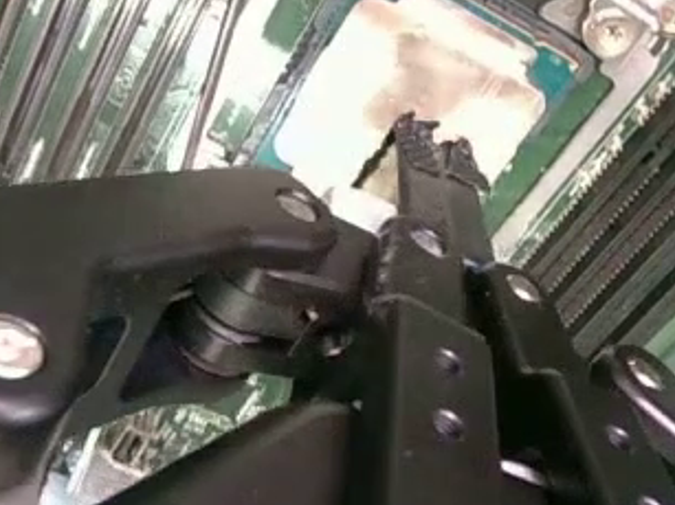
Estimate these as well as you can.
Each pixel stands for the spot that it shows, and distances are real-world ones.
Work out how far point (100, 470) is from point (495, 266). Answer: 6.0 inches
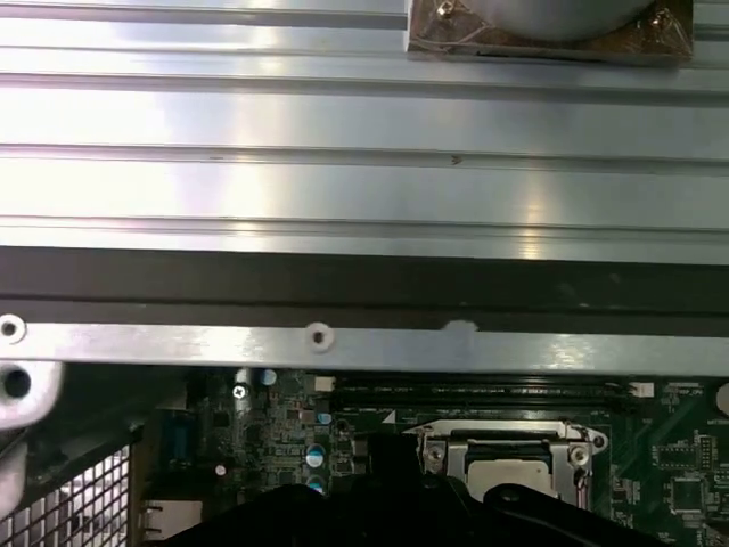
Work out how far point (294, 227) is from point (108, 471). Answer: 5.7 inches
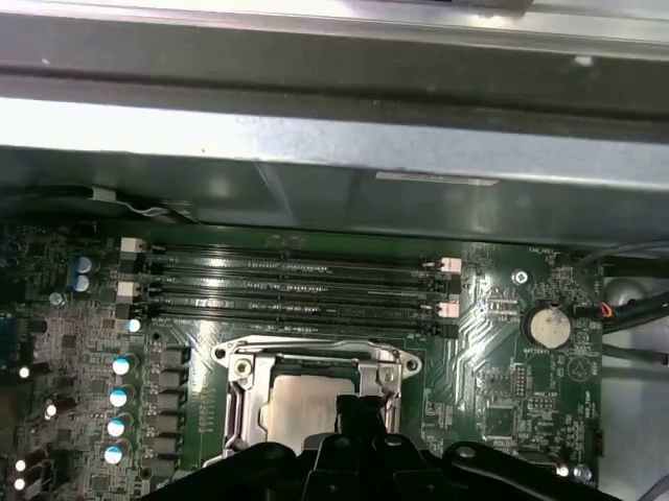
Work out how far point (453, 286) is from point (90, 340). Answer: 6.9 inches
